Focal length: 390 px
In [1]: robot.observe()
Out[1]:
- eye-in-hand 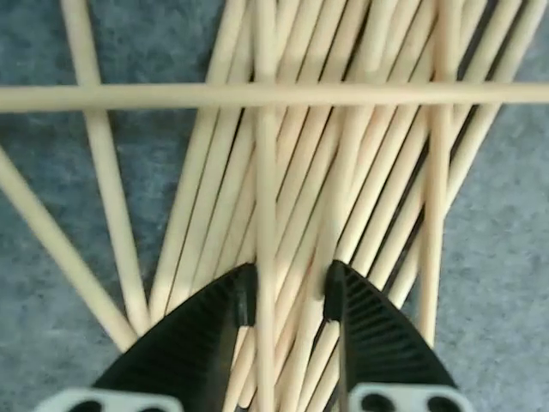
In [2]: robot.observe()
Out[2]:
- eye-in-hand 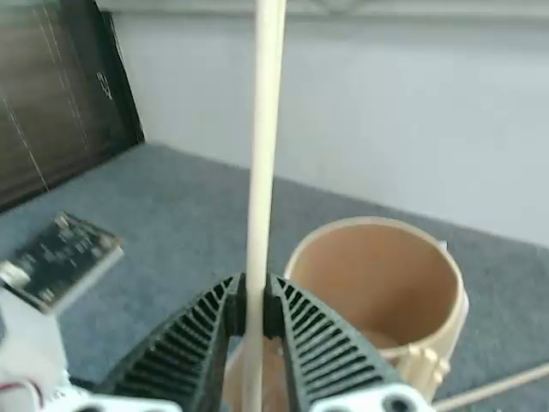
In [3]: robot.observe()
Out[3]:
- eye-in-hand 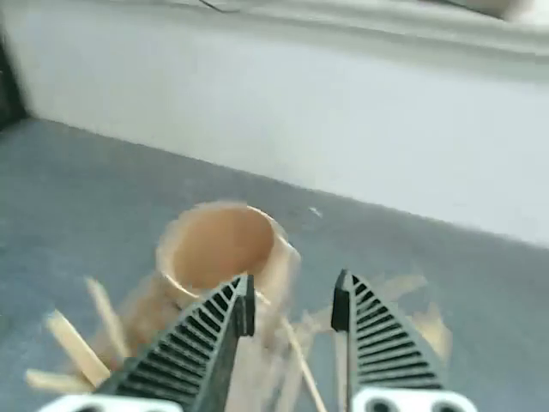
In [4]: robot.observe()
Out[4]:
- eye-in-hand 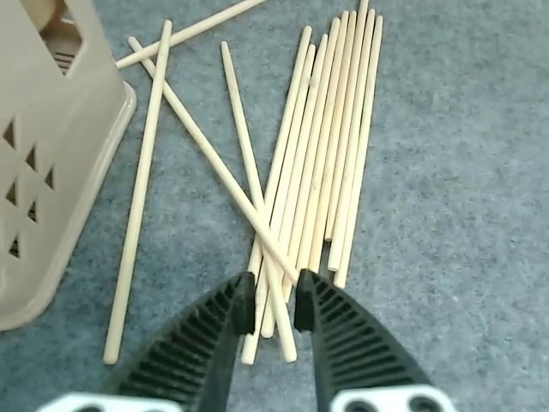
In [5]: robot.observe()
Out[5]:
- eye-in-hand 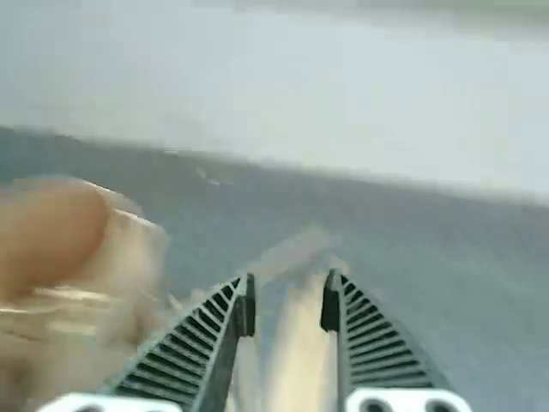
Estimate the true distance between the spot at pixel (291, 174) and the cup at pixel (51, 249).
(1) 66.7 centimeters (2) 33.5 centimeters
(2)
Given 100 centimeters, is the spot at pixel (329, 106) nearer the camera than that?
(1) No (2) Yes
(2)
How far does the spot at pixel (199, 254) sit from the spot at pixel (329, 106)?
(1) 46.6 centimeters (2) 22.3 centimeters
(2)
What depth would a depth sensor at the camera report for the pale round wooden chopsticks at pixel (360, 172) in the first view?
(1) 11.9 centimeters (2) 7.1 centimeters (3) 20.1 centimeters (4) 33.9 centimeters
(1)
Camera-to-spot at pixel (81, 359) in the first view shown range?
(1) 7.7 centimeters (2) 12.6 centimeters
(2)
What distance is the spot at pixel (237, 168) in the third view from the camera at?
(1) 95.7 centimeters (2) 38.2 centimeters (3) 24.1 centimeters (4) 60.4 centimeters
(4)
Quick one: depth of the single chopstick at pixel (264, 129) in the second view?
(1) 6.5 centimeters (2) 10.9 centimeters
(2)
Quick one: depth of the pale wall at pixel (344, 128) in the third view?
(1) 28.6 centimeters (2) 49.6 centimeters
(2)
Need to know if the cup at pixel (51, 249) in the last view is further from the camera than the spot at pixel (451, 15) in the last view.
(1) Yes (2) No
(2)
